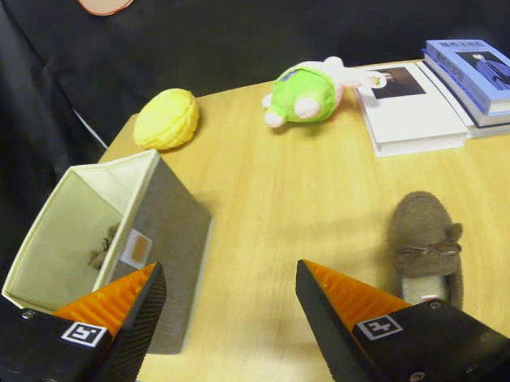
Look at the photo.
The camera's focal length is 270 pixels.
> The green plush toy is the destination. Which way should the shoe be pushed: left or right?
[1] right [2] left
[2]
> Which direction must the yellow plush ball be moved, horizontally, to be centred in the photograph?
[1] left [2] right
[2]
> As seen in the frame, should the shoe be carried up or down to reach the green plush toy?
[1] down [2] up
[2]
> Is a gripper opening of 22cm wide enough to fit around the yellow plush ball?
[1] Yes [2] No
[1]
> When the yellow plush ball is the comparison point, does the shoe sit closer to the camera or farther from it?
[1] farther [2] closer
[2]
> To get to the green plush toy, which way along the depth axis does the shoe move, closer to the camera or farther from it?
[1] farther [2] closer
[1]
